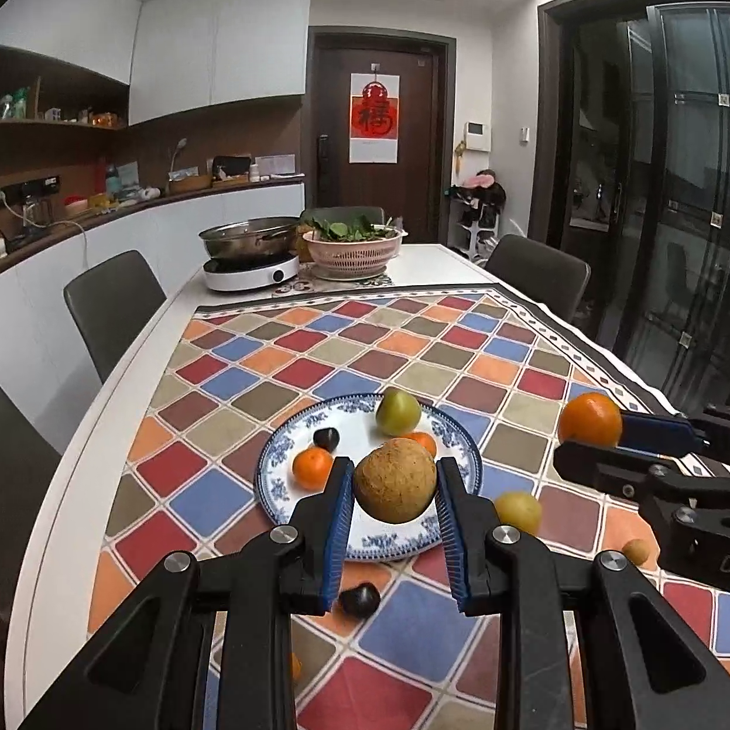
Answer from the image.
1. relative to the small dark fruit located at (360, 600), is the brown rough-skinned round fruit located at (396, 481) down or up in the photo
up
2. To place the small dark fruit located at (360, 600) at the yellow-green fruit located at (516, 508), which direction across the image would it travel, left or right?
right
3. Would a robot that picked up the small dark fruit located at (360, 600) and carried it to the brown rough-skinned round fruit located at (396, 481) need to move it farther from the camera or closer to the camera?
closer
4. The orange located at (591, 418) stays put while the small dark fruit located at (360, 600) is moved to it. Is that move closer to the camera or farther from the camera?
closer
5. one word, left or right: which side of the orange located at (591, 418) is the small dark fruit located at (360, 600) on in the picture?
left
6. Is the orange located at (591, 418) positioned on the right or on the left of the brown rough-skinned round fruit located at (396, 481), as seen in the image?
right
7. On the screen, which way vertically is the small dark fruit located at (360, 600) from the orange located at (591, 418)? Up or down?
down
